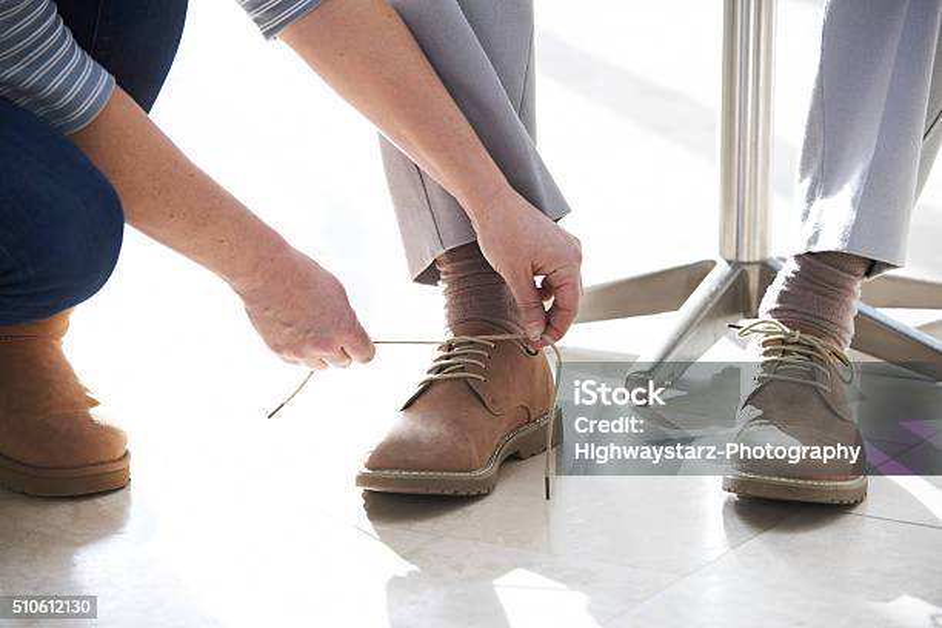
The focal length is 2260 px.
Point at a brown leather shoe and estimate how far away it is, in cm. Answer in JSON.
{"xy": [465, 417], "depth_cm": 175.8}
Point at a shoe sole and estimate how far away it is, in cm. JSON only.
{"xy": [465, 479], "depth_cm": 172.6}
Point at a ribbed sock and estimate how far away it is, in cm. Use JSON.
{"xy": [818, 294], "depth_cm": 177.7}
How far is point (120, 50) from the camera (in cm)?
175.5
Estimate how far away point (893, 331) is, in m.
1.94
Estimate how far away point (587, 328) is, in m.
2.14
